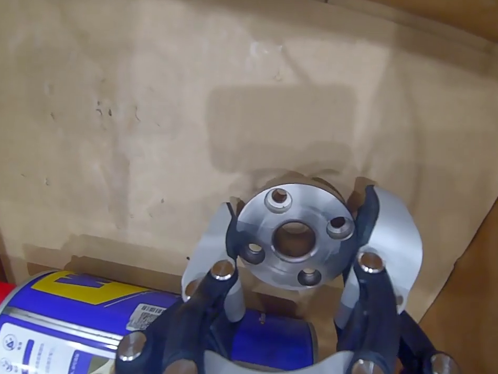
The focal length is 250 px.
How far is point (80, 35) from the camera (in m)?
0.105
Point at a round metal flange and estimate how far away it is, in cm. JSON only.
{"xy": [294, 240], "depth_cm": 11.4}
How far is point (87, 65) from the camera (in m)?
0.110
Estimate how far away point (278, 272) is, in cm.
11.5
